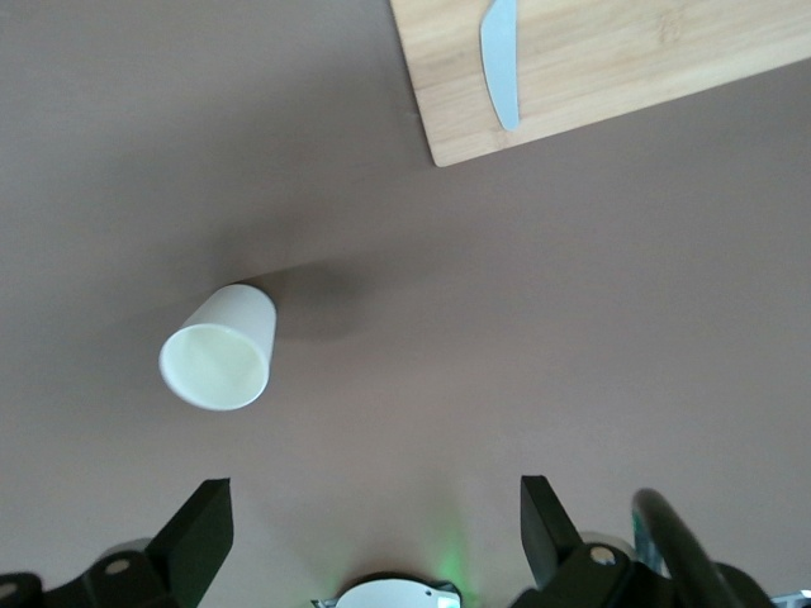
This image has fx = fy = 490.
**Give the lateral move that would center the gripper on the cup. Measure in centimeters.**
left 14.4

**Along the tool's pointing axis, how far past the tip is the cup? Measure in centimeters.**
23.7

